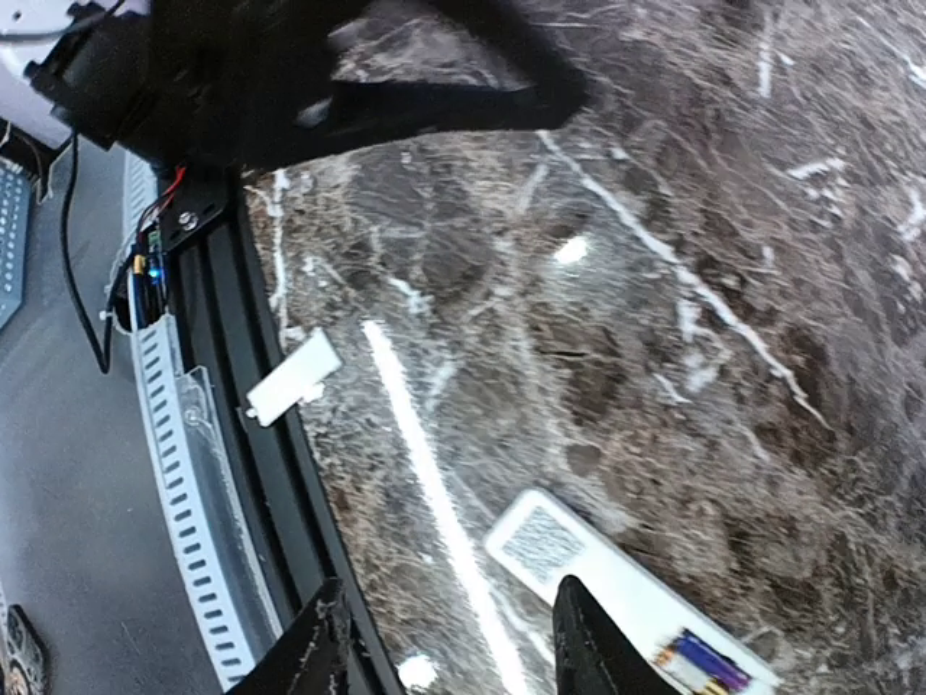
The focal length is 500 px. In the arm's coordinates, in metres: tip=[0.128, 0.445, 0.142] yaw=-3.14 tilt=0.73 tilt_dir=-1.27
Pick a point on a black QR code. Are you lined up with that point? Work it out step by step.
Black QR code: pixel (544, 549)
Going straight down, the gripper lands at: (521, 535)
Gap right in the image: about 0.010 m
Gap up in the image: about -0.007 m
Image right, in the arm's axes = (cos(yaw), sin(yaw)) = (cos(-3.14), sin(-3.14)) = (-1.000, -0.002)
Image up, in the arm's axes = (-sin(yaw), cos(yaw)) = (0.002, -1.000)
Move = gap right * image right + gap up * image up = 0.010 * (-1.000, -0.002) + (-0.007) * (0.002, -1.000) = (-0.010, 0.007) m
New position = tip + move = (0.128, 0.445) + (-0.010, 0.007) = (0.118, 0.452) m
Distance to move = sqrt((-0.010)^2 + 0.007^2) = 0.012 m
Lined up (within 0.02 m)? 0.012 < 0.02, so yes
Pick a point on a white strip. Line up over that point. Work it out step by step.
White strip: pixel (502, 650)
Going straight down, the gripper lands at: (521, 535)
Gap right in the image: about -0.012 m
Gap up in the image: about -0.062 m
Image right, in the arm's axes = (cos(yaw), sin(yaw)) = (cos(-3.14), sin(-3.14)) = (-1.000, -0.002)
Image up, in the arm's axes = (-sin(yaw), cos(yaw)) = (0.002, -1.000)
Move = gap right * image right + gap up * image up = -0.012 * (-1.000, -0.002) + (-0.062) * (0.002, -1.000) = (0.012, 0.062) m
New position = tip + move = (0.128, 0.445) + (0.012, 0.062) = (0.140, 0.507) m
Distance to move = sqrt(0.012^2 + 0.062^2) = 0.063 m
Lined up to begin with (within 0.02 m)? 0.063 >= 0.02, so no
